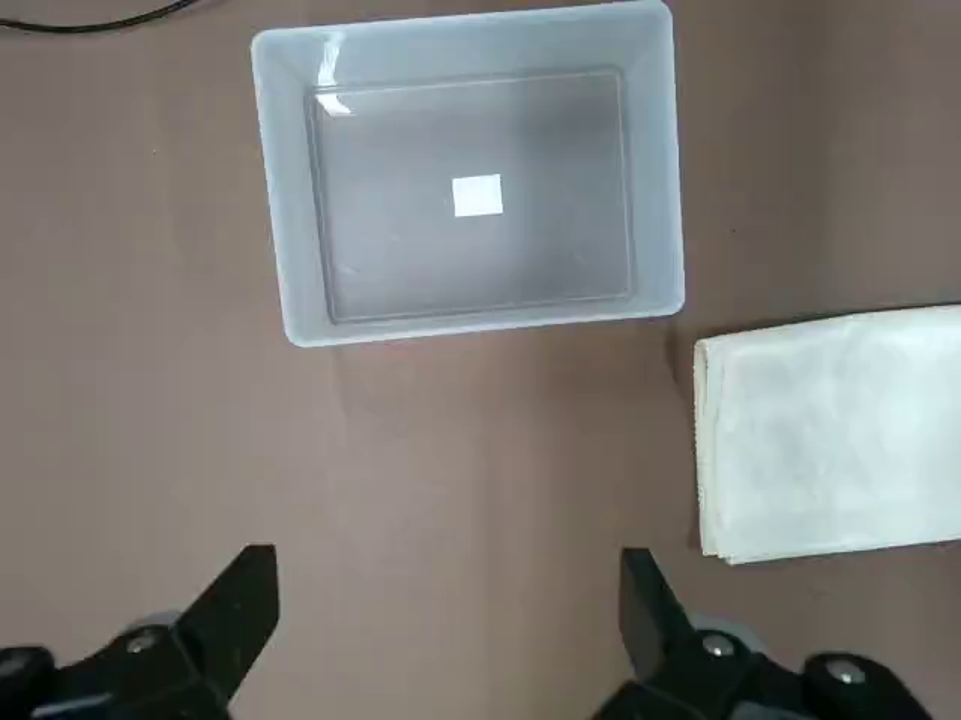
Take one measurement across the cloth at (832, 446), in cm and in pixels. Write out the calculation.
Actual size ≈ 24.0 cm
Endpoints: (823, 321), (840, 551)
Apparent size = √((840 - 823)² + (551 - 321)²) = 231 px
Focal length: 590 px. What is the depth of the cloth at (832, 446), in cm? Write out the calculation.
Depth = focal length · actual size / apparent size = 590 · 24.0 / 231 = 61.3 cm
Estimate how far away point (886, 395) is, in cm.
57.7
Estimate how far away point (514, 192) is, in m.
0.559
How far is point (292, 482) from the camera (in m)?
0.584
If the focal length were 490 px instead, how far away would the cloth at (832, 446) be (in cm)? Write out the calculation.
Depth = focal length · actual size / apparent size = 490 · 24.0 / 231 = 50.9 cm
